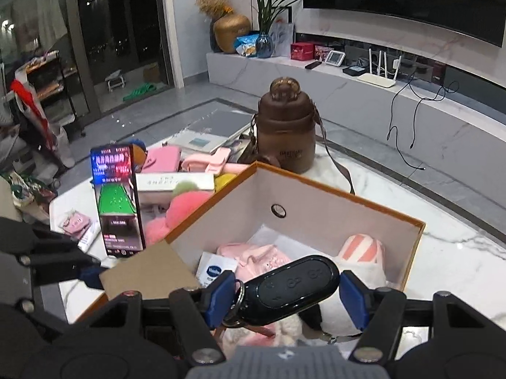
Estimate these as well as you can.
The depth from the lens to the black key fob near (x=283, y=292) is 0.138 m.
